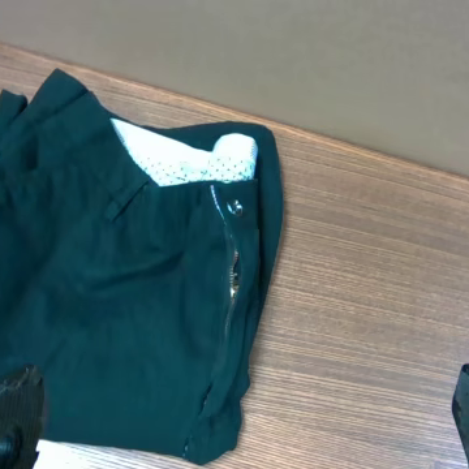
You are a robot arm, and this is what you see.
| fingertip plane to the black garment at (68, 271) (m) | 0.203 |
| sideways offset of the black garment from fingertips (m; count right as positive) | -0.140 |
